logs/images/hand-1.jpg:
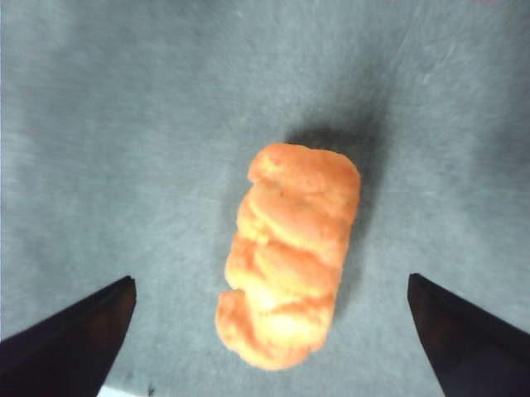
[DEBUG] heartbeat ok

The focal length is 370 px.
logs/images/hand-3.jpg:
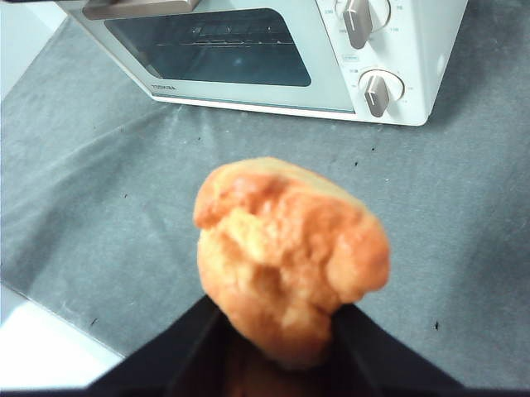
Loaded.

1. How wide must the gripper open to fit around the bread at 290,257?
approx. 4.7 cm
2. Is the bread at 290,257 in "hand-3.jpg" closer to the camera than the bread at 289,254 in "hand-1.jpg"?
yes
